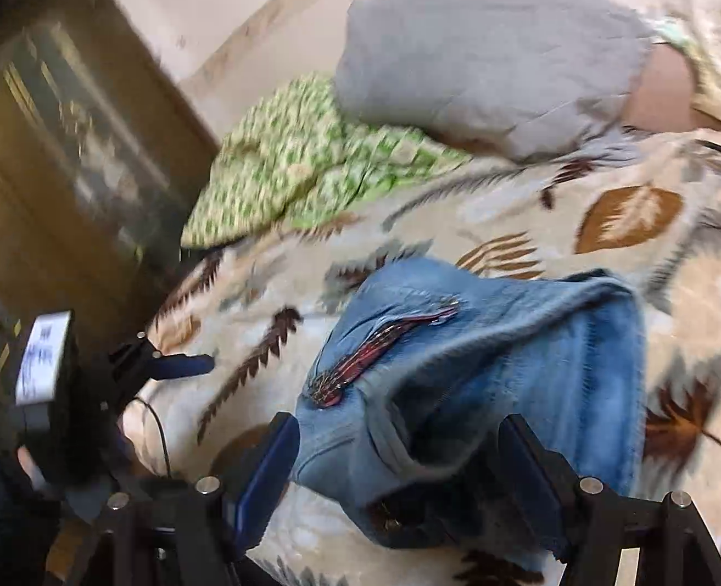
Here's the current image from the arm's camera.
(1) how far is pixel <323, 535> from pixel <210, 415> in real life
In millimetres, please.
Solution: Best guess: 248 mm.
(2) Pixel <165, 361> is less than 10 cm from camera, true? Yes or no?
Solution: No.
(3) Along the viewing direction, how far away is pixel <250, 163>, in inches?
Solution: The depth is 29.8 in.
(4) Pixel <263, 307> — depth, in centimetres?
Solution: It's roughly 51.6 cm from the lens.
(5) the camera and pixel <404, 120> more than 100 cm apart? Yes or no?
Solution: No.
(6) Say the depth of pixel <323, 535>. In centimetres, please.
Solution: Roughly 22.2 cm.
